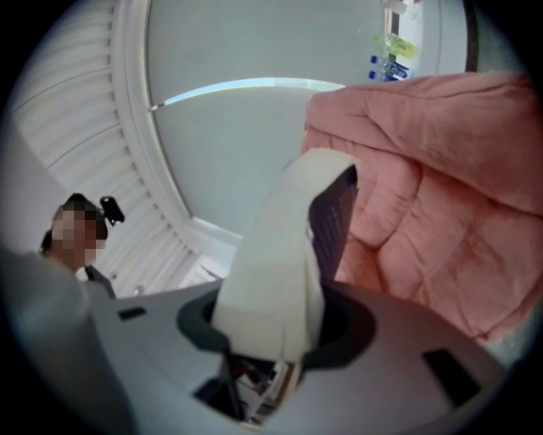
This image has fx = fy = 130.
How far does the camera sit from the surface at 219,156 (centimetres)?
around 106.0 cm

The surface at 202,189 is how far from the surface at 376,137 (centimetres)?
around 167.1 cm

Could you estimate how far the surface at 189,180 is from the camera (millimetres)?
around 1431 mm

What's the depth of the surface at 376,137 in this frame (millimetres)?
around 285 mm

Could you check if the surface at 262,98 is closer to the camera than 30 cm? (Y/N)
N

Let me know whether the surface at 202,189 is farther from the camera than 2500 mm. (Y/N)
N

